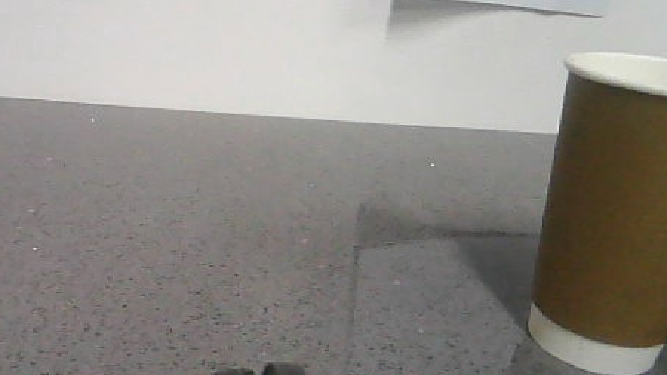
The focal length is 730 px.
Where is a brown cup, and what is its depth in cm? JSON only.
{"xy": [646, 180], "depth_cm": 29.0}
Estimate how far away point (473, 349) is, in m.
0.317
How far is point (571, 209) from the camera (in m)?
0.320
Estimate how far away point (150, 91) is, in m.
0.673
